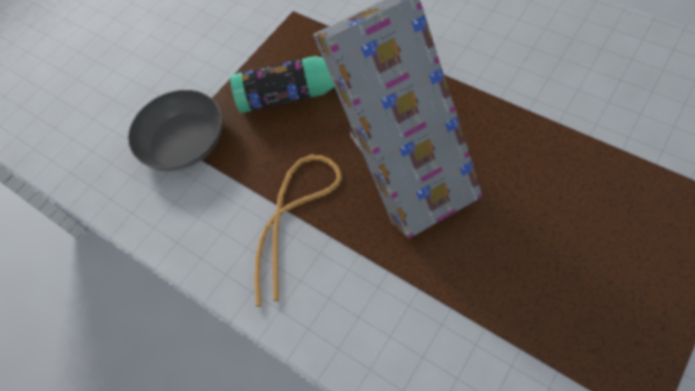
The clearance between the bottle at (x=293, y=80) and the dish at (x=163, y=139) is 0.023 meters.
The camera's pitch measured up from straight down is 29 degrees.
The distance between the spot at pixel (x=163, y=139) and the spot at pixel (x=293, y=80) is 0.198 meters.
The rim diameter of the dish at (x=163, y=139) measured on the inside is 0.123 meters.
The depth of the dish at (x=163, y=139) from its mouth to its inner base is 0.028 meters.
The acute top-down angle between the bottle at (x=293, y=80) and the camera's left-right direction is 11 degrees.
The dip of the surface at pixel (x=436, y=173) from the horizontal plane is 56 degrees.
